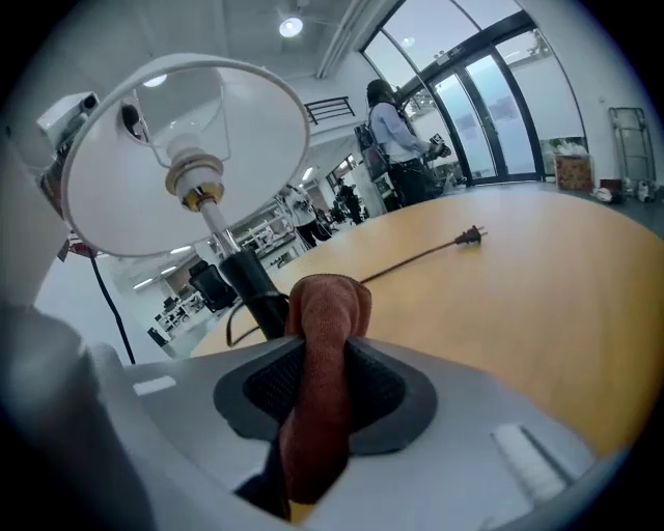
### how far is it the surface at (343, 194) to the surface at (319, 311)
4852 millimetres

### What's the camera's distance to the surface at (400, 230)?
389 millimetres

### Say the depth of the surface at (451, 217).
299 millimetres

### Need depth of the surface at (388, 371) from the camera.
63 millimetres

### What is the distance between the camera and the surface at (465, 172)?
2357 millimetres

